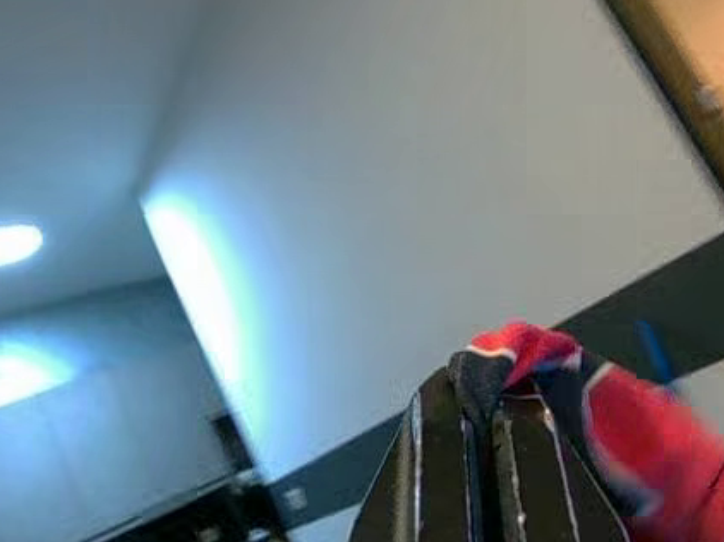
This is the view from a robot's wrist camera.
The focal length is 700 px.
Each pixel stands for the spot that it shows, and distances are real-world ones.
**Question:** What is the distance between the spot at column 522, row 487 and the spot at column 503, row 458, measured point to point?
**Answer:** 0.2 in

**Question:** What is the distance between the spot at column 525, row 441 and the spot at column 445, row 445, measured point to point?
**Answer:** 0.4 in

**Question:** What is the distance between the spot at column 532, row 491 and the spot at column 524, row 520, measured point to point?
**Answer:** 0.2 in

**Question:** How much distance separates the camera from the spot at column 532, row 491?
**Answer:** 3.0 in

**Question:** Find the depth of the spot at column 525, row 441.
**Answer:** 3.3 in

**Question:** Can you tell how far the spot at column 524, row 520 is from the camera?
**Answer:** 2.8 in

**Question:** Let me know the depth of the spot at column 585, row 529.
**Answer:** 2.8 in

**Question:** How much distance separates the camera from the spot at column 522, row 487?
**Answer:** 3.0 in

